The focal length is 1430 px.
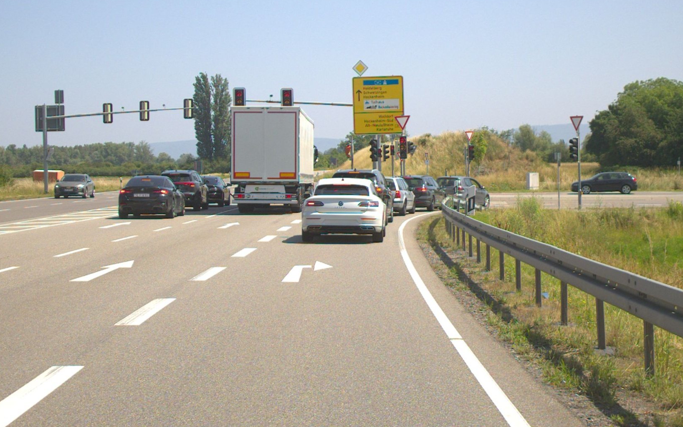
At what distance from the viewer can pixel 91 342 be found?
13.0 m

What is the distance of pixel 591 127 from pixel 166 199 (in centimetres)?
2760

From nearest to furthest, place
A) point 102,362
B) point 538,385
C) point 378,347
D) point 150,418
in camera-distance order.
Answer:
point 150,418 < point 538,385 < point 102,362 < point 378,347

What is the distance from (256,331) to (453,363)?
112 inches

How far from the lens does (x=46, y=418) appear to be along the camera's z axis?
903 centimetres

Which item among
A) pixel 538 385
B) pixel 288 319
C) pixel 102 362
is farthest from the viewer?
pixel 288 319

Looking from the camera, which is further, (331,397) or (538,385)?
(538,385)

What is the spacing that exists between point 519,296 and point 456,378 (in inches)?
294

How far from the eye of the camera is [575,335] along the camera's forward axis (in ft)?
43.7

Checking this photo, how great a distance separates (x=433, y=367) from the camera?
11371mm

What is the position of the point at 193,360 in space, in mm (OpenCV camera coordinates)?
(-1208, 1191, 11647)

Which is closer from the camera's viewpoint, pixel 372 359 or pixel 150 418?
pixel 150 418

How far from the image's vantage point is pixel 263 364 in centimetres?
1147

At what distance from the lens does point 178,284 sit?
64.5 feet

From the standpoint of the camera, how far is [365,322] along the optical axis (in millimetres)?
14756

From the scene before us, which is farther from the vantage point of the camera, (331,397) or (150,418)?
(331,397)

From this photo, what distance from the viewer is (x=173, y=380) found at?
34.4ft

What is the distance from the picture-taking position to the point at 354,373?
35.9 feet

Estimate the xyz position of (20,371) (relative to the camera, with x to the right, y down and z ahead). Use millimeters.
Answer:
(-2504, 1225, 11136)

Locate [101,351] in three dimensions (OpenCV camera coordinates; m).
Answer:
(-2.06, 1.17, 12.22)

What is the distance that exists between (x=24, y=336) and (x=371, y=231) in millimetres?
18231

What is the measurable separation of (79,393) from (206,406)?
1.11 m

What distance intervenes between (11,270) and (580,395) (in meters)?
14.0
